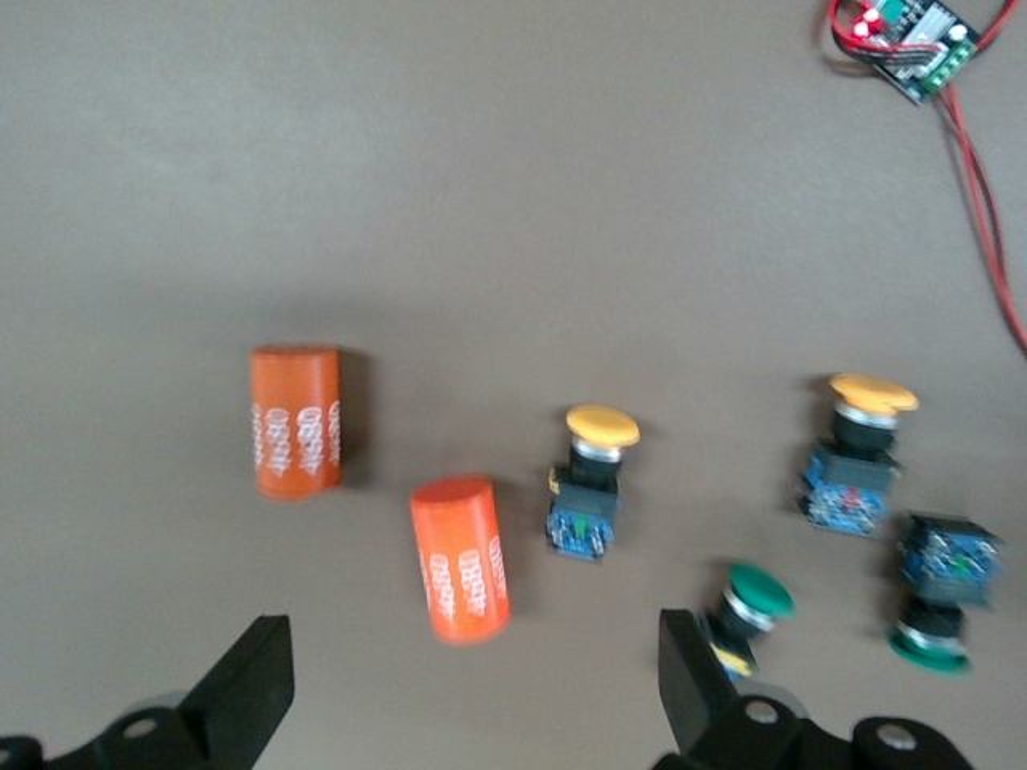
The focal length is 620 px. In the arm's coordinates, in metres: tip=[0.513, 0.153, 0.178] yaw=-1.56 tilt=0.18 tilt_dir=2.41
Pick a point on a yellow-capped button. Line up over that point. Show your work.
Yellow-capped button: at (600, 425)
Where the gripper would land: (542, 425)
Error right in the image ≈ 0.033 m
Error up in the image ≈ 0.008 m
Image right, in the arm's axes = (cos(yaw), sin(yaw)) = (cos(-1.56), sin(-1.56)) = (0.011, -1.000)
Image up, in the arm's axes = (-sin(yaw), cos(yaw)) = (1.000, 0.011)
Move = error right × image right + error up × image up = 0.033 × (0.011, -1.000) + 0.008 × (1.000, 0.011) = (0.008, -0.033) m
Target = tip + move = (0.513, 0.153) + (0.008, -0.033) = (0.521, 0.120) m
Length of the move = √(0.008² + (-0.033)²) = 0.034 m
Lined up already (within 0.02 m)? 0.034 ≥ 0.02, so no
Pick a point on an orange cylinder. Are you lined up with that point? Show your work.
Orange cylinder: at (297, 441)
Where the gripper would land: (542, 425)
Error right in the image ≈ -0.128 m
Error up in the image ≈ -0.001 m
Image right, in the arm's axes = (cos(yaw), sin(yaw)) = (cos(-1.56), sin(-1.56)) = (0.011, -1.000)
Image up, in the arm's axes = (-sin(yaw), cos(yaw)) = (1.000, 0.011)
Move = error right × image right + error up × image up = -0.128 × (0.011, -1.000) + (-0.001) × (1.000, 0.011) = (-0.002, 0.128) m
Target = tip + move = (0.513, 0.153) + (-0.002, 0.128) = (0.511, 0.281) m
Length of the move = √((-0.002)² + 0.128²) = 0.128 m
Lined up (within 0.02 m)? 0.128 ≥ 0.02, so no
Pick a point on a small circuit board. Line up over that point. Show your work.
Small circuit board: at (942, 63)
Where the gripper would land: (542, 425)
Error right in the image ≈ 0.187 m
Error up in the image ≈ 0.179 m
Image right, in the arm's axes = (cos(yaw), sin(yaw)) = (cos(-1.56), sin(-1.56)) = (0.011, -1.000)
Image up, in the arm's axes = (-sin(yaw), cos(yaw)) = (1.000, 0.011)
Move = error right × image right + error up × image up = 0.187 × (0.011, -1.000) + 0.179 × (1.000, 0.011) = (0.181, -0.185) m
Target = tip + move = (0.513, 0.153) + (0.181, -0.185) = (0.694, -0.032) m
Length of the move = √(0.181² + (-0.185)²) = 0.259 m
Lined up already (within 0.02 m)? 0.259 ≥ 0.02, so no
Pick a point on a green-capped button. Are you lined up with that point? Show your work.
Green-capped button: at (758, 589)
Where the gripper would land: (542, 425)
Error right in the image ≈ 0.119 m
Error up in the image ≈ -0.084 m
Image right, in the arm's axes = (cos(yaw), sin(yaw)) = (cos(-1.56), sin(-1.56)) = (0.011, -1.000)
Image up, in the arm's axes = (-sin(yaw), cos(yaw)) = (1.000, 0.011)
Move = error right × image right + error up × image up = 0.119 × (0.011, -1.000) + (-0.084) × (1.000, 0.011) = (-0.083, -0.120) m
Target = tip + move = (0.513, 0.153) + (-0.083, -0.120) = (0.430, 0.033) m
Length of the move = √((-0.083)² + (-0.120)²) = 0.146 m
Lined up (within 0.02 m)? 0.146 ≥ 0.02, so no
